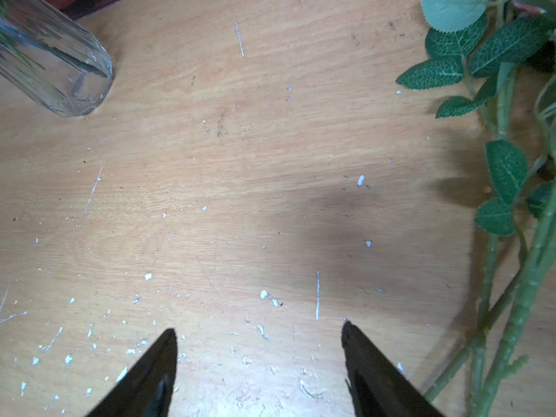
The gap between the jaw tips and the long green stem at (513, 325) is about 13 cm.
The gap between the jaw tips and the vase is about 36 cm.
